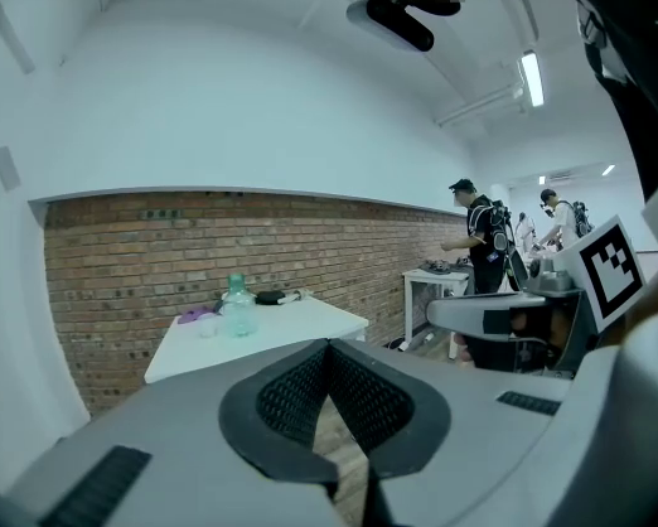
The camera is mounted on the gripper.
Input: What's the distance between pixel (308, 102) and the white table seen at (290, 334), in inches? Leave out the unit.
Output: 59.4
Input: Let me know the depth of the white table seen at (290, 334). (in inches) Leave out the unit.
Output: 28.7
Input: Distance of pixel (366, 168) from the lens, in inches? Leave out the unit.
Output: 56.2
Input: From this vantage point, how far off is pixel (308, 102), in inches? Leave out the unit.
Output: 43.8
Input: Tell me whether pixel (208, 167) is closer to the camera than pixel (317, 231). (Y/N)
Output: Y
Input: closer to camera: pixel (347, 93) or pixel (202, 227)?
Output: pixel (202, 227)
